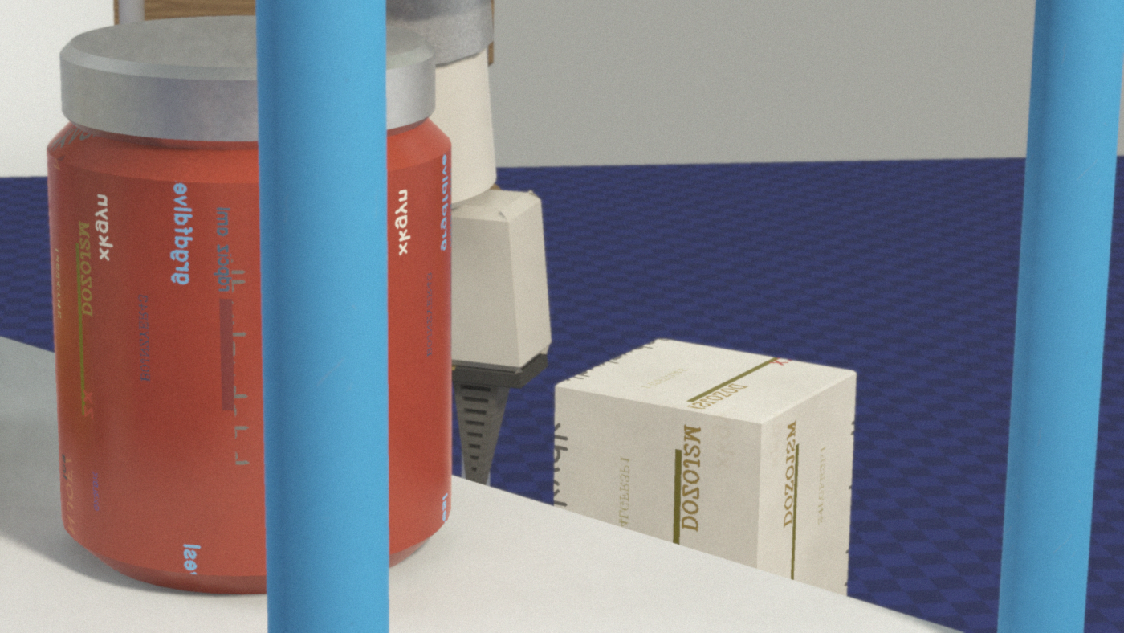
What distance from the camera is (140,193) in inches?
17.62

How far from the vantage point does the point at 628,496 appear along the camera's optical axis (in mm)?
785

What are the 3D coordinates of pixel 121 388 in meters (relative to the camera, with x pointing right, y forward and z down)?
(-0.081, 0.460, 0.013)

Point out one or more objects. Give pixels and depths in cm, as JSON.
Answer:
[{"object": "jar", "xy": [197, 305], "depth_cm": 45.0}]

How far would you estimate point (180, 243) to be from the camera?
17.62 inches

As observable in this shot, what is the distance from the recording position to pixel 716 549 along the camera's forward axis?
77.2cm

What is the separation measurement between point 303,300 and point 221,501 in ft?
0.576

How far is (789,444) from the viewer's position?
30.46 inches

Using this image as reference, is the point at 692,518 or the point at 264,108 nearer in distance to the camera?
the point at 264,108

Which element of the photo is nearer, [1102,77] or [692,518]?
[1102,77]

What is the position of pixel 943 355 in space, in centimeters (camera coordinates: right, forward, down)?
(59.0, 385.1, 6.0)

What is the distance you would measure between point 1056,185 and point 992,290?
3897mm

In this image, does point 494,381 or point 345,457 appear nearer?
point 345,457

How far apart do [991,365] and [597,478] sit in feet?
10.089

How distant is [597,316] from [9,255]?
1.103 m

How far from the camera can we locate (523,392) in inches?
142.82

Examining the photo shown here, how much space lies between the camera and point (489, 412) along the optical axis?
0.914 meters

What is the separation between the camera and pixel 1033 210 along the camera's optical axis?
0.421 metres
